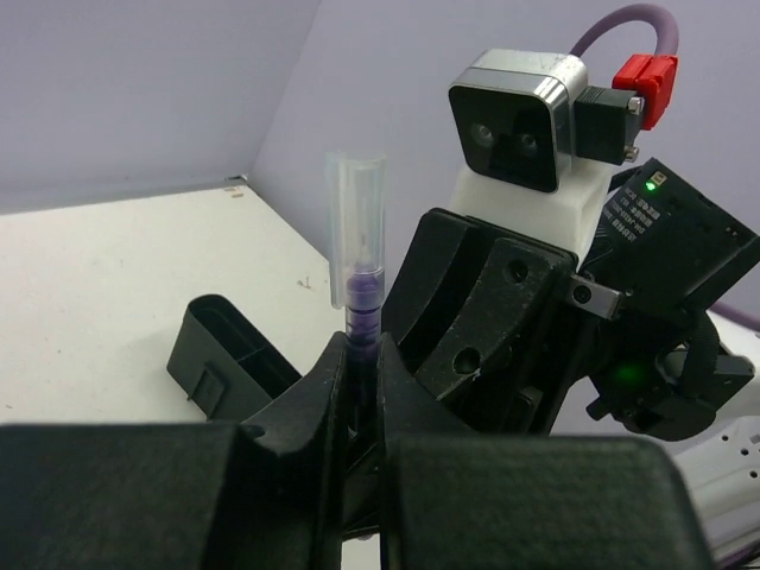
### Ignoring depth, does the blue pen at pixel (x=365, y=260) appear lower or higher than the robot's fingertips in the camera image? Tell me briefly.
The blue pen at pixel (x=365, y=260) is higher in the camera image.

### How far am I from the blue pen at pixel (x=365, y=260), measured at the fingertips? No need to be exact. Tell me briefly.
46 mm.

